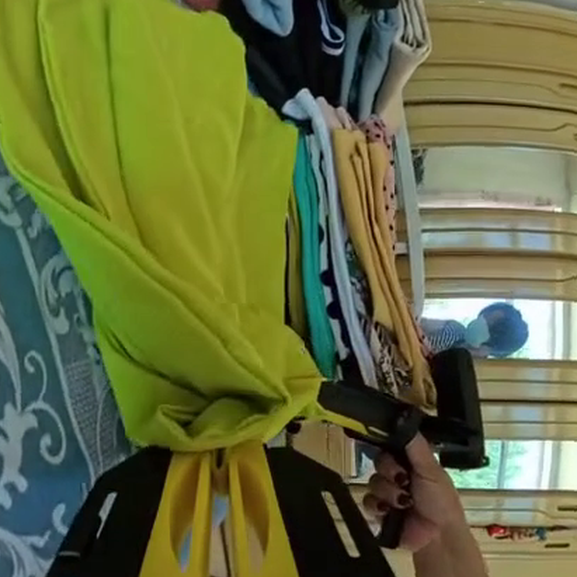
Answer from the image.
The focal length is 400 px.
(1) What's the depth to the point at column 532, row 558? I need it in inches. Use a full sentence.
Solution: The photo places the point at column 532, row 558 at a depth of 36.7in.
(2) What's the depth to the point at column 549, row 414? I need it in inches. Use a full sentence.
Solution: The photo places the point at column 549, row 414 at a depth of 37.4in.
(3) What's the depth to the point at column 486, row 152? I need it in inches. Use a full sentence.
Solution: The photo places the point at column 486, row 152 at a depth of 37.4in.
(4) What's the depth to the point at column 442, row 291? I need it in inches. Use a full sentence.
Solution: The photo places the point at column 442, row 291 at a depth of 38.6in.
